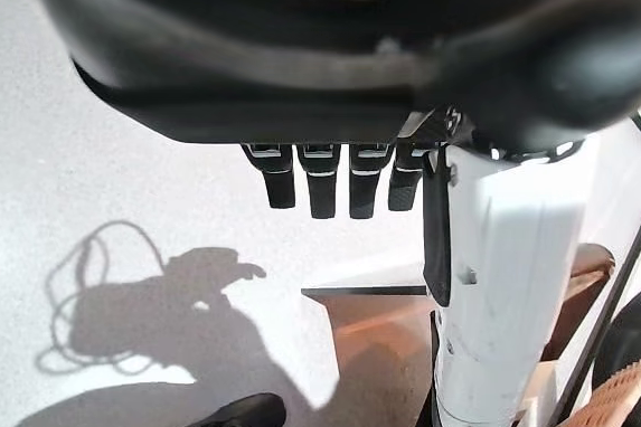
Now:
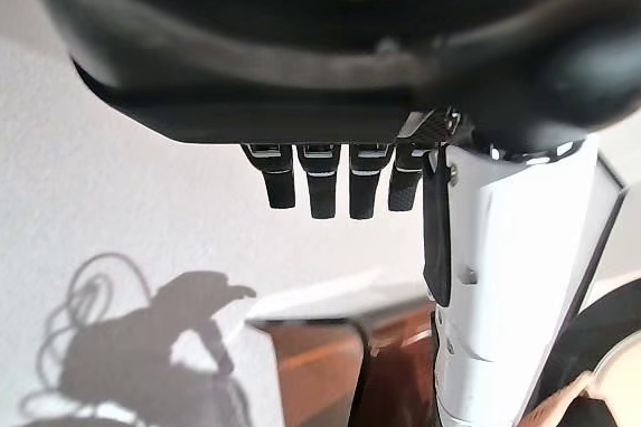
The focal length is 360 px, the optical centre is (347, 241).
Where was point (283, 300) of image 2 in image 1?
[338, 271]
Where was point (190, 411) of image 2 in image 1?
[258, 373]
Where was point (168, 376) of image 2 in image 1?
[238, 339]
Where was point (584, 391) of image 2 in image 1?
out of view
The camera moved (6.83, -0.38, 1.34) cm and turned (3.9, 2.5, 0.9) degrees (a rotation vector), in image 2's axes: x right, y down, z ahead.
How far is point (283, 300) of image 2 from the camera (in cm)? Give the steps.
Same point in image 1: (338, 271)
Lens distortion: small
With the camera's turn undone = (338, 271) rotated by (-3.9, -2.5, -0.9) degrees = (323, 296)
Shift in x = 323 − 283 = 40 px
Pixels from centre = 323 − 347 = -24 px
Depth = (focal length × move right − pixels from centre × move ahead) / shift = (360 × 6.83 − (-24) × 1.34) / 40 = (2458.8 − (-32.16)) / 40 = 2490.96 / 40 = 62.3 cm
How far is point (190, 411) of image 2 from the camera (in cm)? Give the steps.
Same point in image 1: (258, 373)
Lens distortion: small
With the camera's turn undone = (258, 373) rotated by (-3.9, -2.5, -0.9) degrees = (241, 405)
Shift in x = 241 − 190 = 51 px
Pixels from centre = 241 − 347 = -106 px
Depth = (focal length × move right − pixels from centre × move ahead) / shift = (360 × 6.83 − (-106) × 1.34) / 51 = (2458.8 − (-142.04)) / 51 = 2600.84 / 51 = 51.0 cm
